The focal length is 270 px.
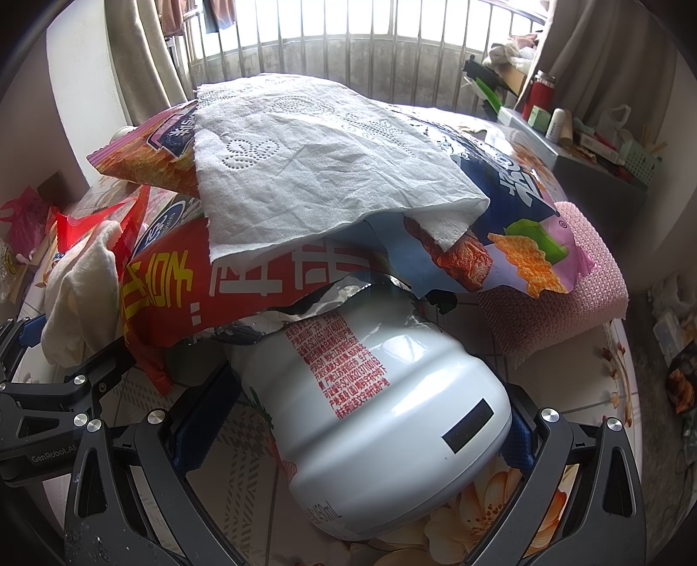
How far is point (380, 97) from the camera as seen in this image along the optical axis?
5.150ft

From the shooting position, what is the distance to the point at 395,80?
1.45m

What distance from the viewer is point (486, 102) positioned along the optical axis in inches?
35.27

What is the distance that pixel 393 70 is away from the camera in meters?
1.38

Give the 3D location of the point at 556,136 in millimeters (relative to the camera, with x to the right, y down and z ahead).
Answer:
(598, -453, 527)

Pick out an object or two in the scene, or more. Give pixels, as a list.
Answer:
- tissue [314, 166]
- white bottle [384, 418]

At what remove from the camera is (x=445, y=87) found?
1.43 metres

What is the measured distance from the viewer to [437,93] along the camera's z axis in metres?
1.49

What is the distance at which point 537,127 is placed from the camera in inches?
22.31

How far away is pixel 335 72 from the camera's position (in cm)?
141.4
